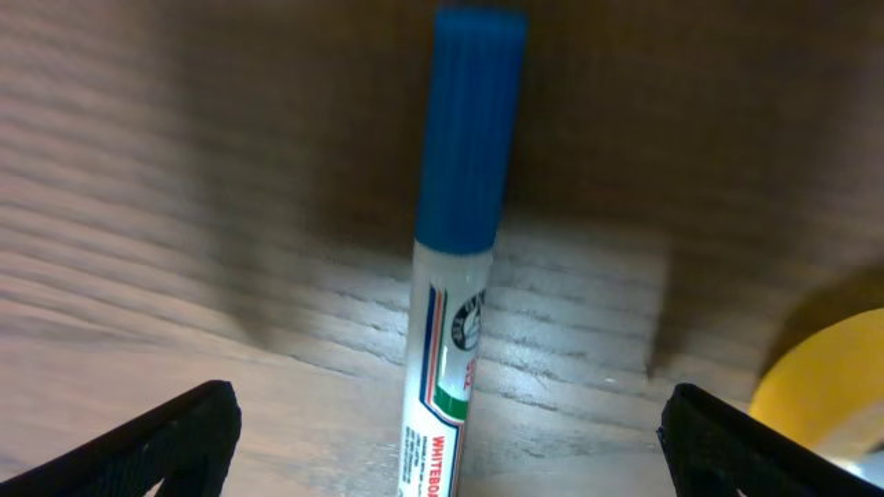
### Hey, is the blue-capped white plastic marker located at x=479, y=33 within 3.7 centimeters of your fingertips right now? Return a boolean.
False

